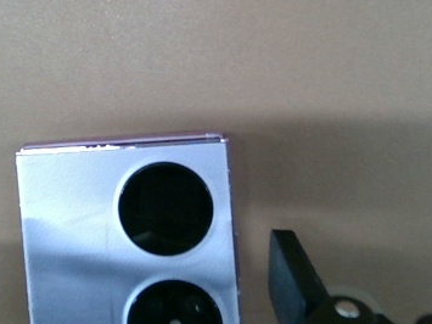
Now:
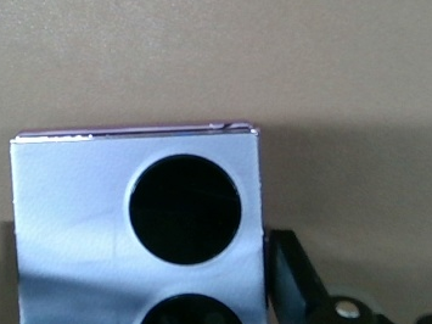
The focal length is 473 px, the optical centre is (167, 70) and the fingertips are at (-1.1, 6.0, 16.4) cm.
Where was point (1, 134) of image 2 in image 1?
[6, 142]
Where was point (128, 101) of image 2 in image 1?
[118, 114]
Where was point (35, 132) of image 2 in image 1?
[37, 144]
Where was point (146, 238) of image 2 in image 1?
[133, 234]
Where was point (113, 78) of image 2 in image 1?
[104, 95]
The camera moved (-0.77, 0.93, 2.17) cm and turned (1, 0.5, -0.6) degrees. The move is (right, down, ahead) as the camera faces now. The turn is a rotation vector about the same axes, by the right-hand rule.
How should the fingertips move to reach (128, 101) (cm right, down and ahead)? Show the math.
In image 1: (118, 114)
Lens distortion: small
With the camera's turn undone = (118, 114) rotated by (-1, -0.5, 0.6) degrees = (113, 122)
Shift in y = 122 - 101 = 21 px
Pixels from centre = 122 - 70 = 52 px
Depth = (focal length × move down - pixels from centre × move ahead) / shift = (473 × 0.93 - 52 × 2.17) / 21 = (439.89 - 112.84) / 21 = 327.05 / 21 = 15.6 cm
Right of the camera = (x - centre x) × depth / focal length = (128 - 167) × 15.6 / 473 = -1.3 cm
Down from the camera = (y - centre y) × depth / focal length = (101 - 70) × 15.6 / 473 = 1.0 cm
Offset = (right, down, depth) - fingertips = (-1.3, 1.0, 15.6) - (-1.1, 6.0, 16.4) = (-0.2, -5.0, -0.8) cm
If I closed now, would that point be between the fingertips? no
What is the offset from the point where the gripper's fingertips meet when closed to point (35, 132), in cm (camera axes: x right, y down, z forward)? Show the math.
In image 1: (37, 144)
Lens distortion: small
With the camera's turn undone = (37, 144) rotated by (-1, -0.5, 0.6) degrees = (31, 151)
Shift in y = 151 - 132 = 19 px
Pixels from centre = 151 - 70 = 81 px
Depth = (focal length × move down - pixels from centre × move ahead) / shift = (473 × 0.93 - 81 × 2.17) / 19 = (439.89 - 175.77) / 19 = 264.12 / 19 = 13.9 cm
Right of the camera = (x - centre x) × depth / focal length = (35 - 167) × 13.9 / 473 = -3.9 cm
Down from the camera = (y - centre y) × depth / focal length = (132 - 70) × 13.9 / 473 = 1.8 cm
Offset = (right, down, depth) - fingertips = (-3.9, 1.8, 13.9) - (-1.1, 6.0, 16.4) = (-2.8, -4.2, -2.5) cm
If I closed now, would that point be between the fingertips? no
